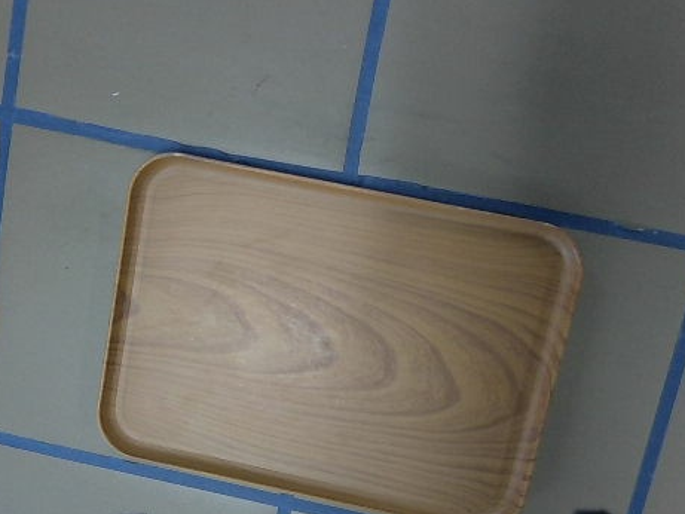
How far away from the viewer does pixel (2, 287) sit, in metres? 0.486 m
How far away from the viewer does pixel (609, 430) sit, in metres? 0.481 m
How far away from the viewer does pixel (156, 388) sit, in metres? 0.488 m
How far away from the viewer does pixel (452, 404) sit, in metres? 0.480 m
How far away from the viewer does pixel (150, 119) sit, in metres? 0.467 m
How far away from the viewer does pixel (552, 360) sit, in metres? 0.471 m
